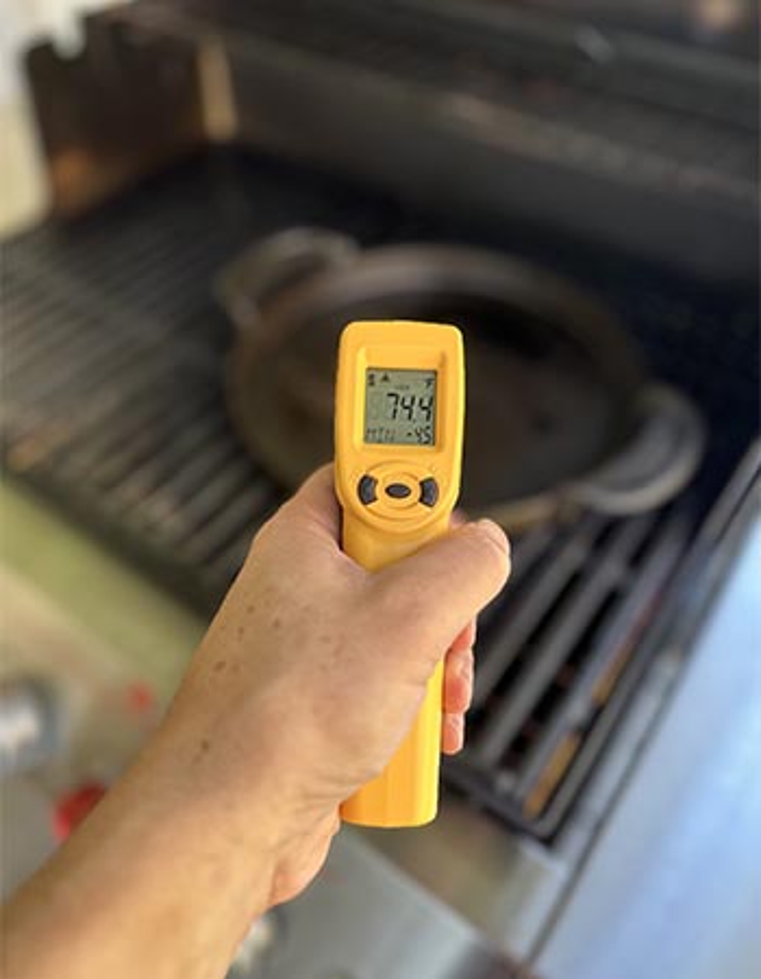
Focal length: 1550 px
- Please estimate the real-world length of the yellow infrared thermometer near x=401, y=507, taking its longest visible dimension. In millimetres, please. Digits only.
= 174
- Let's figure out how wide the yellow infrared thermometer near x=401, y=507 is. In millimetres, please. Digits only.
= 37
- Could you estimate how far the yellow infrared thermometer near x=401, y=507 is from the camera, in millimetres? Digits only.
= 523
- How much distance separates the camera from the thermometer handle near x=425, y=734, in millimetres? Digits only.
= 530
